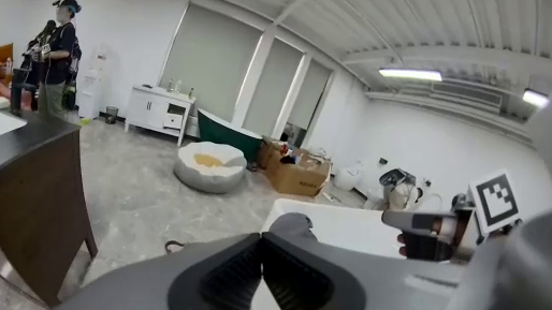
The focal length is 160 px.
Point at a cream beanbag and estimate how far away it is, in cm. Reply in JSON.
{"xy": [213, 167], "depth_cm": 176.1}
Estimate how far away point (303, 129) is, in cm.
383.5
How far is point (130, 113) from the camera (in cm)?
213.3
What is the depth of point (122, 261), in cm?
67.5
